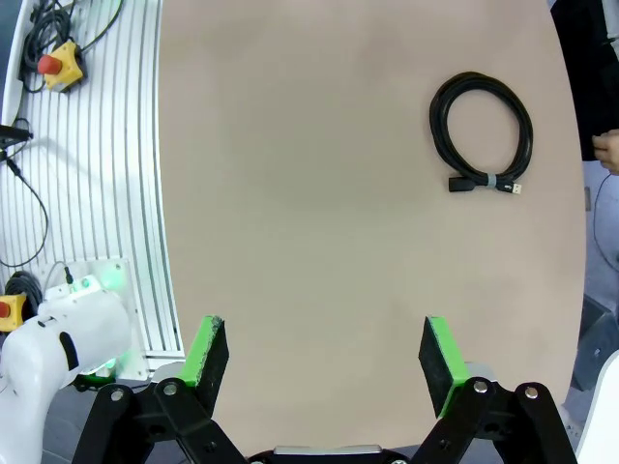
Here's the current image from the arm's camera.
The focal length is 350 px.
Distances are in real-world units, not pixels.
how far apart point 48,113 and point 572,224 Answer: 38.7 inches
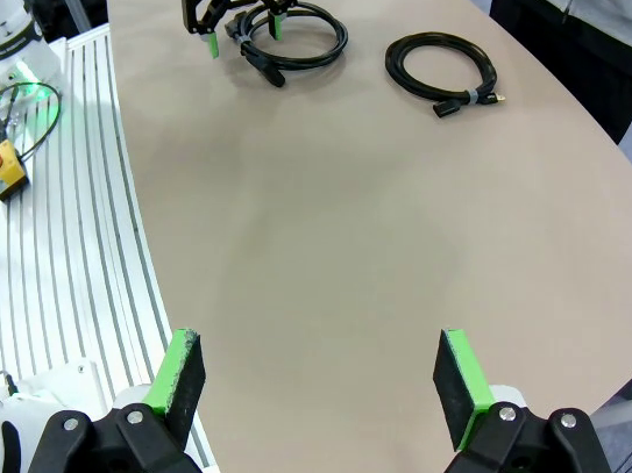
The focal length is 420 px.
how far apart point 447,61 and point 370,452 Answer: 19.7 inches
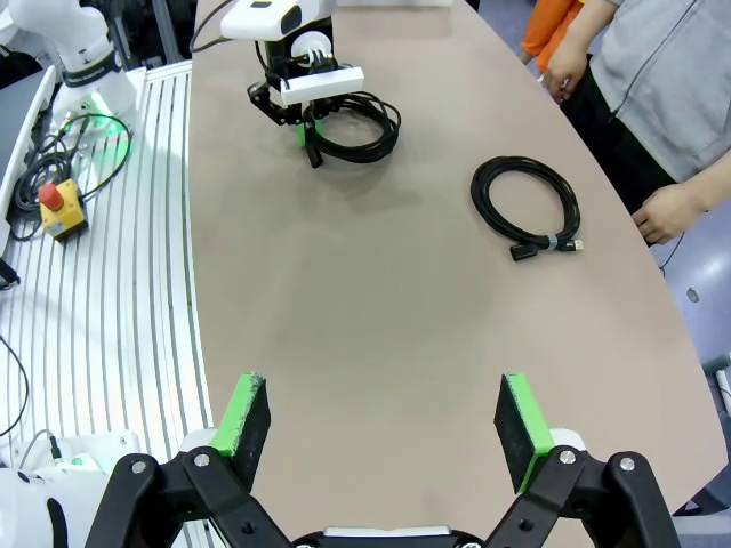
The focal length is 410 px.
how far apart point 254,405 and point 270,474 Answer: 10.5 inches
